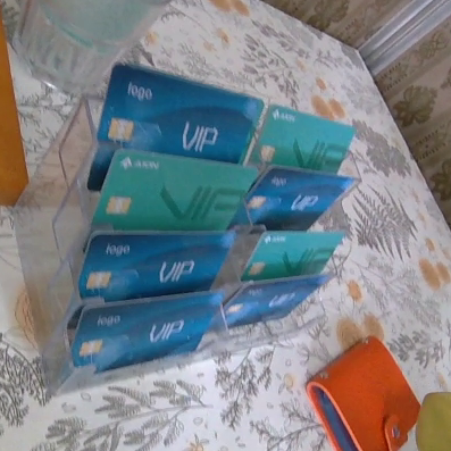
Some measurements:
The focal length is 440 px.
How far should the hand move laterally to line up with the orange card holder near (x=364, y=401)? Right: 0.127 m
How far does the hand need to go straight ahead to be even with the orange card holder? Approx. 0.177 m
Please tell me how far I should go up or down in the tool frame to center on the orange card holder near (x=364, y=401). Down: 0.166 m
